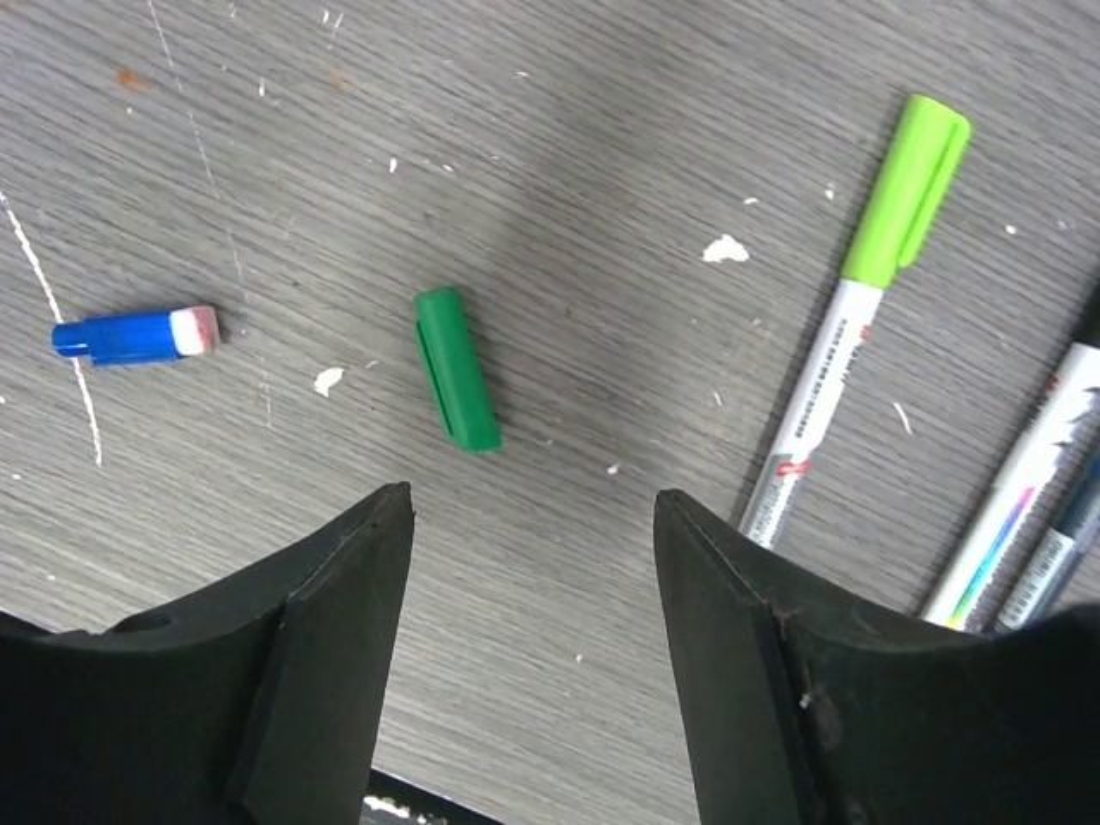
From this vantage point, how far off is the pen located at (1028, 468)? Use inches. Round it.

7 in.

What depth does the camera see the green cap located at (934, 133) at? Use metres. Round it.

0.15 m.

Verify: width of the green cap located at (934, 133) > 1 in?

No.

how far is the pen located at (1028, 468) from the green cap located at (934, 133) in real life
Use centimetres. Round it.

9 cm.

